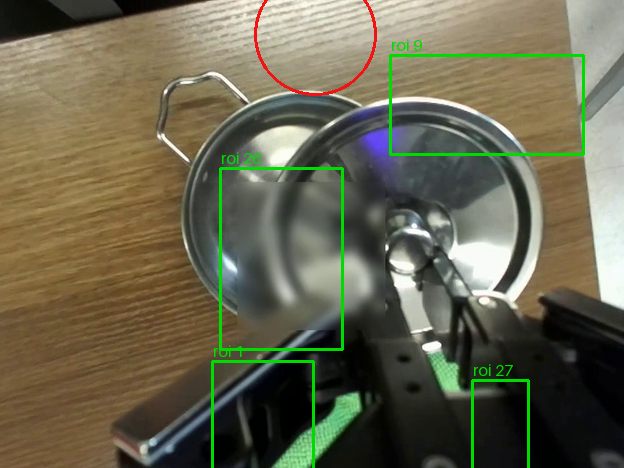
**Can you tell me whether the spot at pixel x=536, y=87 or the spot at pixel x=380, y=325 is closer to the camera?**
spot at pixel x=380, y=325

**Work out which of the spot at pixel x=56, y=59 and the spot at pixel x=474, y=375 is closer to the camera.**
spot at pixel x=474, y=375

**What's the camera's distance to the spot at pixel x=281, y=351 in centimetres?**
10.6

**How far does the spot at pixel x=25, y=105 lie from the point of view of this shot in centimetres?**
20.8

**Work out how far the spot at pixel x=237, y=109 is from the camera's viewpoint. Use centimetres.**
21.9

